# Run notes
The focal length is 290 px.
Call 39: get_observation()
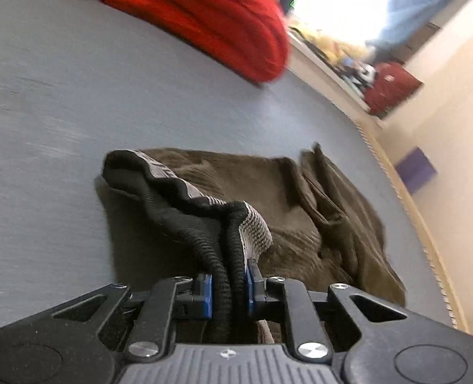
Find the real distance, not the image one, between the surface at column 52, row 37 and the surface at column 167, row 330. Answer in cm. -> About 53.2 cm, straight-line.
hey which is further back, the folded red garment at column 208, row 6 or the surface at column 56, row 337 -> It's the folded red garment at column 208, row 6.
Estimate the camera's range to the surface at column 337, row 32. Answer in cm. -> 146.5 cm, roughly.
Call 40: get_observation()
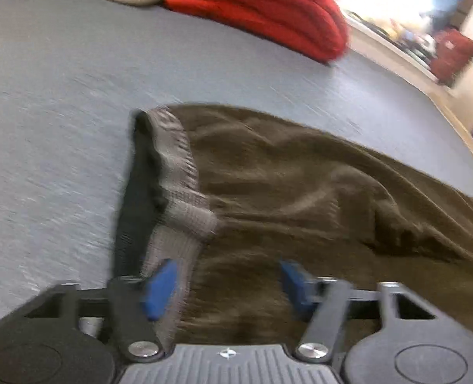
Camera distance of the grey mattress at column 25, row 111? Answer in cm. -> 29.0 cm, roughly.
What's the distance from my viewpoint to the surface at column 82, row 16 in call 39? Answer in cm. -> 48.1 cm or so.
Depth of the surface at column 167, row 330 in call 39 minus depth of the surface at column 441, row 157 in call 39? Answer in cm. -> Close to -135.5 cm.
